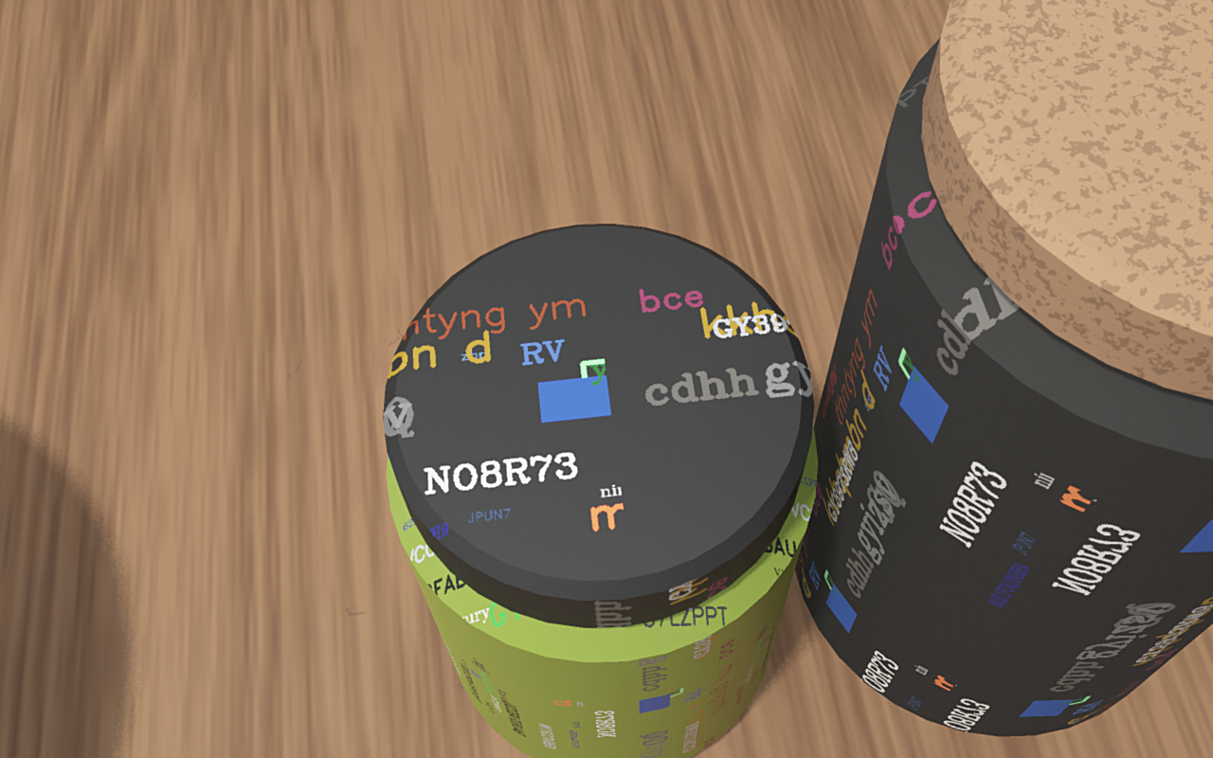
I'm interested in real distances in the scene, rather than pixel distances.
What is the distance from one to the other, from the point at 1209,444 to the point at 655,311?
7.7 centimetres

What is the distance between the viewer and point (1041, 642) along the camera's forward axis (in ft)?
0.646

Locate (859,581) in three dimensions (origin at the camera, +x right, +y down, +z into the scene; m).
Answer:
(0.045, 0.036, 0.221)

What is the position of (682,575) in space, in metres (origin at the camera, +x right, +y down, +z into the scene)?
(0.010, 0.026, 0.165)

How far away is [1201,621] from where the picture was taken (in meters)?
0.194

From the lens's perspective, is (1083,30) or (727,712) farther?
(727,712)

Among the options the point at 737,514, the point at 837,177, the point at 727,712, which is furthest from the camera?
the point at 837,177

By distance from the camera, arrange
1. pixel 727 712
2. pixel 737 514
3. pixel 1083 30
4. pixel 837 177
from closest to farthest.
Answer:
pixel 1083 30
pixel 737 514
pixel 727 712
pixel 837 177

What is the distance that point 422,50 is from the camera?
347 mm

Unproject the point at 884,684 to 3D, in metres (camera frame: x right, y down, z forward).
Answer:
(0.054, 0.059, 0.243)

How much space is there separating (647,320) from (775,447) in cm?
2.7

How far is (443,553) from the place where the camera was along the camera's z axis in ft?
0.565

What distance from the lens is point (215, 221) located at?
319mm

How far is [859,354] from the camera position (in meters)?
0.185

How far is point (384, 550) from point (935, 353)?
15.2 centimetres

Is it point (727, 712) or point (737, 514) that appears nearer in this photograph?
point (737, 514)

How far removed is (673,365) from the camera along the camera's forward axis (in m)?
0.180

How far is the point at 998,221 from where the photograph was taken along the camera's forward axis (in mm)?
138

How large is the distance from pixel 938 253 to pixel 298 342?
187 millimetres

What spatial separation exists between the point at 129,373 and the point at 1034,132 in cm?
22.7

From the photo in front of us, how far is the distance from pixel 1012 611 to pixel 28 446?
21.9cm

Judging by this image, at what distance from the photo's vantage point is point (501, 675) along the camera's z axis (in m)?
0.198

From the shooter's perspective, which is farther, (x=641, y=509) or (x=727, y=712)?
(x=727, y=712)
